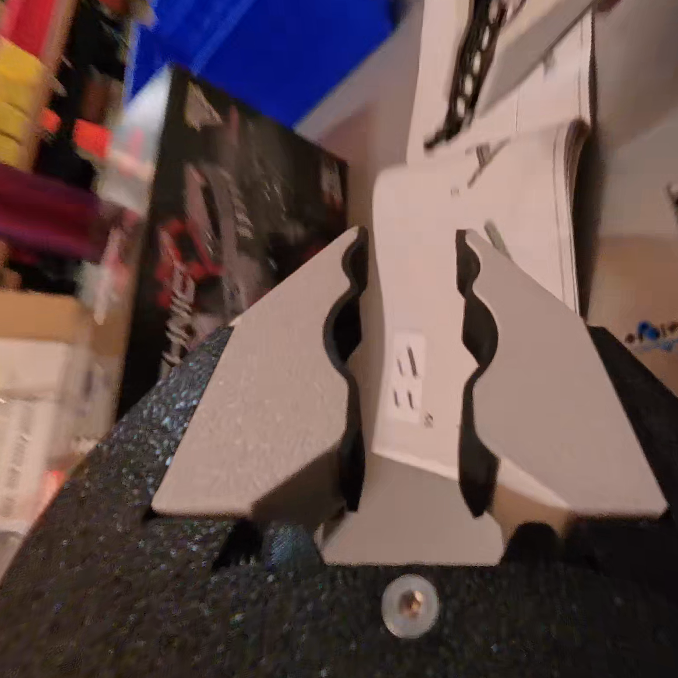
Looking at this photo, what's the depth of the spot at pixel (140, 218), in centimetres? Answer: roughly 26.6 cm
What's the distance to the spot at pixel (31, 568) from the camera position, in centimetres? Answer: roughly 6.7 cm
Estimate the distance between the camera and the spot at pixel (449, 167). Measure in centimetres. Answer: roughly 24.6 cm
Please report the distance between the lens and the spot at pixel (609, 484). Measure in centimetres. Answer: roughly 6.4 cm
